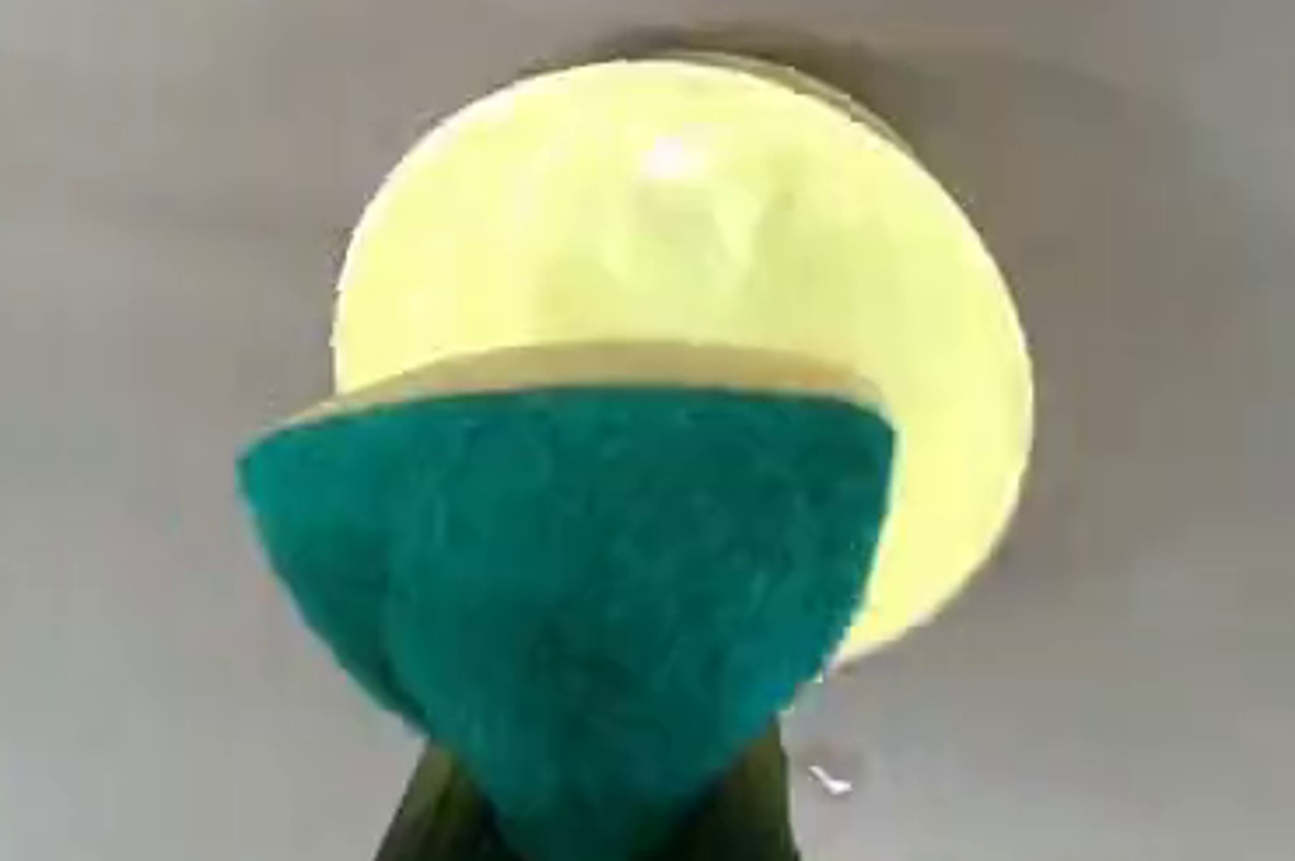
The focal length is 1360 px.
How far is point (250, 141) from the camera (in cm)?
26.5
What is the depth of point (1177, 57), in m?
0.228
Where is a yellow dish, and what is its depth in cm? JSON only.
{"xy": [687, 197], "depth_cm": 22.4}
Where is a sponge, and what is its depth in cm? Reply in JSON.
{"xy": [586, 558], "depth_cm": 12.2}
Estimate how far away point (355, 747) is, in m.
0.341
